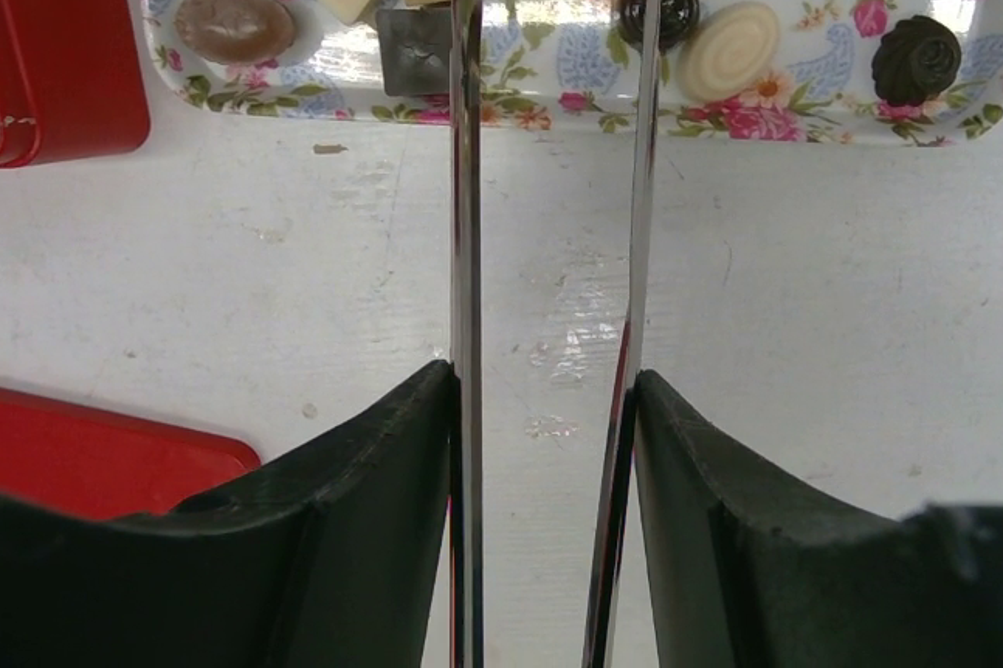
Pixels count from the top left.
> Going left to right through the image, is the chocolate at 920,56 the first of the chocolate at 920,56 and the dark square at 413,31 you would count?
no
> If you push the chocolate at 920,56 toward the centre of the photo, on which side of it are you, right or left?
right
